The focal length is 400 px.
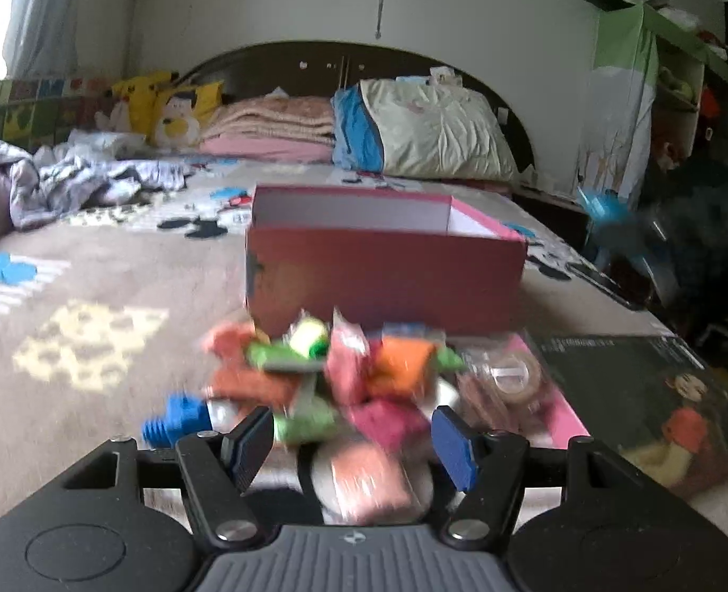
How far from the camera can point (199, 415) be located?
22.6 cm

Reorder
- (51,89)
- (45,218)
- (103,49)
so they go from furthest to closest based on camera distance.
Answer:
(103,49) → (51,89) → (45,218)

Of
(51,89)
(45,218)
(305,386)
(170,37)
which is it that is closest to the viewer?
(305,386)

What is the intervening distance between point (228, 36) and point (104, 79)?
2.193 feet

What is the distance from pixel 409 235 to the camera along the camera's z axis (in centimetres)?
34.8

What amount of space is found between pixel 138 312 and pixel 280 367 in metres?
0.218

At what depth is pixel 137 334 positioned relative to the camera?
33.7 cm

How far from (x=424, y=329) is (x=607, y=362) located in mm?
187

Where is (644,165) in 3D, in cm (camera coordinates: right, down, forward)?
(131.2, -63.1, 144.3)

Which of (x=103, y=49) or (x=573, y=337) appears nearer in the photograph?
(x=573, y=337)

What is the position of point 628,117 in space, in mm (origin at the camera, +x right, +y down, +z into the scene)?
(1230, -847, 1405)

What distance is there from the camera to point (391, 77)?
1.688m

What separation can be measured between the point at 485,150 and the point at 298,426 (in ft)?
4.528

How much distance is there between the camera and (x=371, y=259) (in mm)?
349

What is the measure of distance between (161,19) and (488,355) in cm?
232.3

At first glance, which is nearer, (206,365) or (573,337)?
(206,365)

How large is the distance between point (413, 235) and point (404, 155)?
3.331 ft

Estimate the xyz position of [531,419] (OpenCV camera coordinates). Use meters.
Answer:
(0.140, 0.101, 0.298)

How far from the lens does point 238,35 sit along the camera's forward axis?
1645 millimetres

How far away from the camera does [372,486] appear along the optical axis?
0.698 ft

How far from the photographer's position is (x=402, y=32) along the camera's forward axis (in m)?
1.662

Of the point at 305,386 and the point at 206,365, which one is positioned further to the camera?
the point at 206,365

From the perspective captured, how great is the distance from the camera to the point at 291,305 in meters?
0.352
